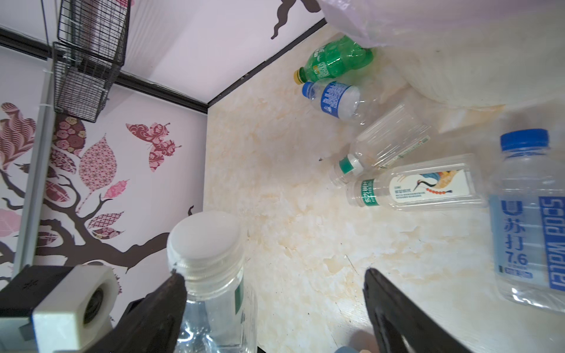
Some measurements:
From where the camera sits, does the spot at x=199, y=144 lie nearer than the spot at x=80, y=295? Reply YES or NO. Answer: NO
What's the distance from my viewpoint to the spot at x=386, y=136 in cm? Just the number. Answer: 29.1
What is the distance between the camera and the spot at x=346, y=335 in cm? Just the number. Answer: 34.3
I'd like the distance from the camera to the spot at x=431, y=287. I need it in cm. Just the number. Answer: 27.1
How far off is the spot at x=431, y=287 from the spot at x=346, y=335 in cm? Just the number. Answer: 16.6
